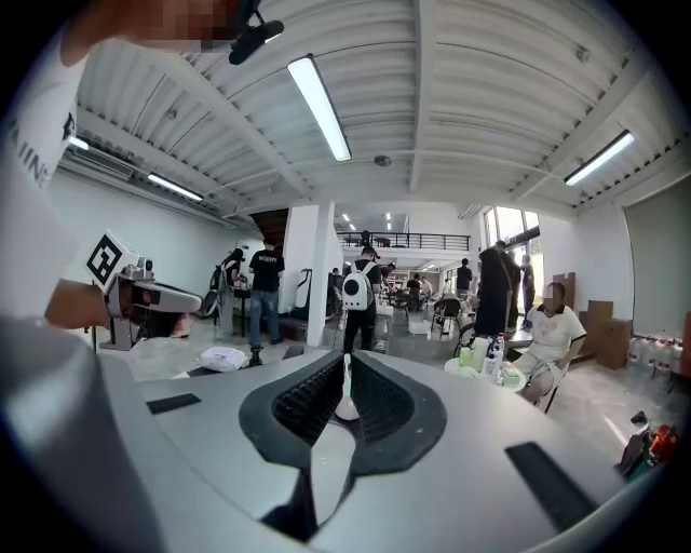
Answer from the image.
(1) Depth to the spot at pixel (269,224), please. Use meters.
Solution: 3.75
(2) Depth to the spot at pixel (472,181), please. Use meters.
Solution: 2.08
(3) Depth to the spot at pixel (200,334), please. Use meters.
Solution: 2.29
